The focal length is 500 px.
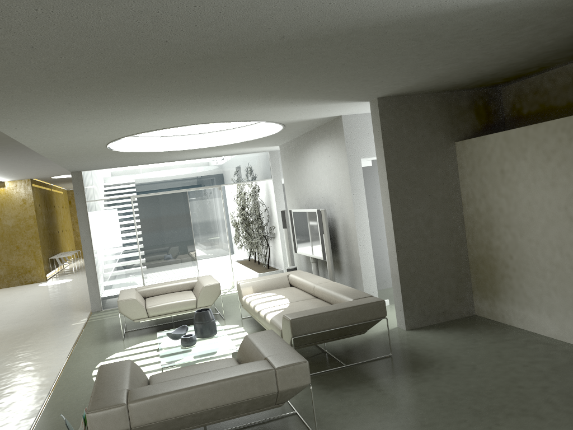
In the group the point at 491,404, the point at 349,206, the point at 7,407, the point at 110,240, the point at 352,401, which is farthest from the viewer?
the point at 110,240

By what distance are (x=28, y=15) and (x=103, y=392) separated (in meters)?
2.39

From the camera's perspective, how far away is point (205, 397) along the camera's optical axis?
327 centimetres

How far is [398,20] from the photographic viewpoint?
2997 mm

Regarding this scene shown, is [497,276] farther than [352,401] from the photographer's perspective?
Yes

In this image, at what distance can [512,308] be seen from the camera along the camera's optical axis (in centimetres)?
538

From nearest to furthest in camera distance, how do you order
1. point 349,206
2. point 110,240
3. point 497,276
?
1. point 497,276
2. point 349,206
3. point 110,240

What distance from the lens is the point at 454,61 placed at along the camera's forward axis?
14.2 ft

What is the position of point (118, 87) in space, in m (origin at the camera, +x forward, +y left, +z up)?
(3.68, 1.24, 0.95)

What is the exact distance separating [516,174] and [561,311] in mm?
1393

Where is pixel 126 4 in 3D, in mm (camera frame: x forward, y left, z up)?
(2261, 731, 957)

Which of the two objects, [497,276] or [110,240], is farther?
[110,240]

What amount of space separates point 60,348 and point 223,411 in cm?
466

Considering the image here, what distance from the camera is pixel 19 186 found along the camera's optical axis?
15582mm

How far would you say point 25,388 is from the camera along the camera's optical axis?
5.50m

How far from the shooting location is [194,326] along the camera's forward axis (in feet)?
19.3

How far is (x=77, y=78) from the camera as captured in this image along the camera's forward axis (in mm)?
3326

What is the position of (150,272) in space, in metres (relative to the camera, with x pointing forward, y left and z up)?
(9.76, 2.68, -1.14)

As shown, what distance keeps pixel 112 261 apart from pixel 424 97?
666 cm

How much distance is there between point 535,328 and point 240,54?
160 inches

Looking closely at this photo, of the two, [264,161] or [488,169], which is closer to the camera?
[488,169]

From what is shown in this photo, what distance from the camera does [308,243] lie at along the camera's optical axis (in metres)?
8.04

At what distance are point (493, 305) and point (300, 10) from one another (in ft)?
14.3
